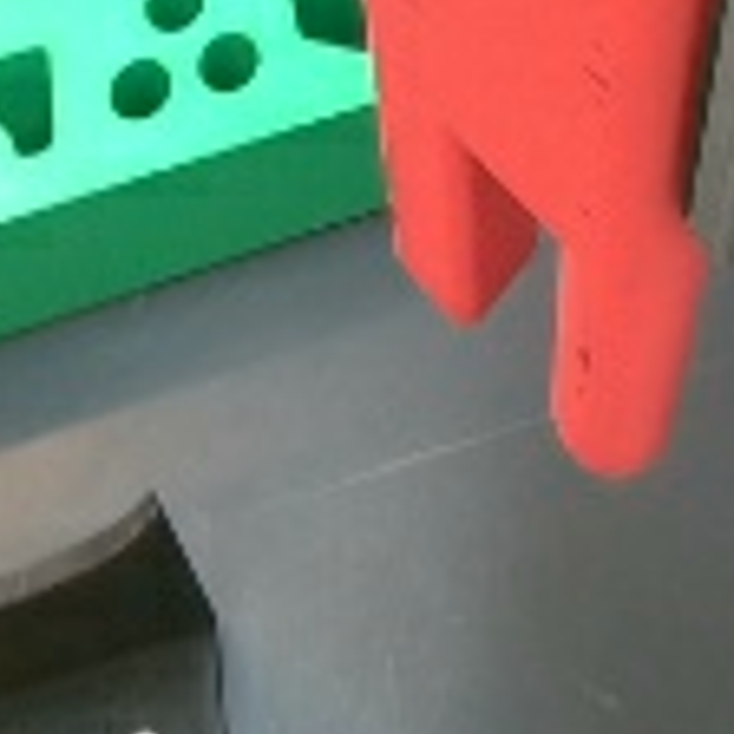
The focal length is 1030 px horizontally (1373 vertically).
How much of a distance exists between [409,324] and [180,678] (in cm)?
11.9

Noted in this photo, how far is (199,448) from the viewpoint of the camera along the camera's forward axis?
14.67 inches

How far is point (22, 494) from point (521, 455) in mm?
171

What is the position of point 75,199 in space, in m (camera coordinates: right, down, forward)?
(-0.097, -0.043, 0.355)

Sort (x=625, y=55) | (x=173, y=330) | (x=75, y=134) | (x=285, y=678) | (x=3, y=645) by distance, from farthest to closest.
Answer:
(x=173, y=330) → (x=75, y=134) → (x=285, y=678) → (x=3, y=645) → (x=625, y=55)

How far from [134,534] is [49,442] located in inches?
4.18

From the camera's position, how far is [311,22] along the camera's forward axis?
0.410 meters

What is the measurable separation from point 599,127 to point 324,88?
0.797 feet

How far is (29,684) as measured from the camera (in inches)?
13.32

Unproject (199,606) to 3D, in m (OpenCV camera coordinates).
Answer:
(-0.050, 0.054, 0.332)

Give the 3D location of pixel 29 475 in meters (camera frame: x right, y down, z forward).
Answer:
(-0.115, 0.027, 0.376)

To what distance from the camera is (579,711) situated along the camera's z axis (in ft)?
1.070

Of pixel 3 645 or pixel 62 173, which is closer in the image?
pixel 3 645

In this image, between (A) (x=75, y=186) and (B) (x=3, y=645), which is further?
(A) (x=75, y=186)

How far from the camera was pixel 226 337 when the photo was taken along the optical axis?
0.388 meters

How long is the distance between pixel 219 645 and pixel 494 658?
88 mm

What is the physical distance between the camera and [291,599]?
35.0cm

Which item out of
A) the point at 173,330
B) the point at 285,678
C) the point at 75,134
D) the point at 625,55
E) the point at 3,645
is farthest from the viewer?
the point at 173,330

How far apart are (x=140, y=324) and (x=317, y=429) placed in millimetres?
75

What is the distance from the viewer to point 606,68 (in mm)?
120

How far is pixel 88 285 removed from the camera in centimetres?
38.8

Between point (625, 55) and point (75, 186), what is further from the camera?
point (75, 186)

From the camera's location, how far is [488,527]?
35.1 centimetres
